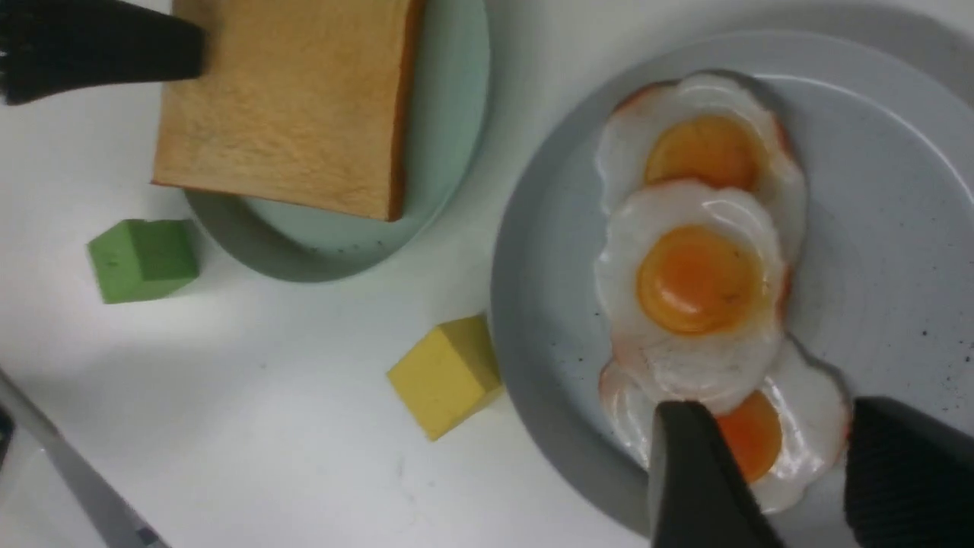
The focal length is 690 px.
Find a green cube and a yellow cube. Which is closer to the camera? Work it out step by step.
Green cube: at (143, 259), depth ≈ 34.9 cm
Yellow cube: at (444, 377), depth ≈ 27.7 cm
Comparison: 27.7 < 34.9
Answer: yellow cube
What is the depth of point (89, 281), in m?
0.416
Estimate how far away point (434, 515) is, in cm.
32.3
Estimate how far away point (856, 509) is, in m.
0.115
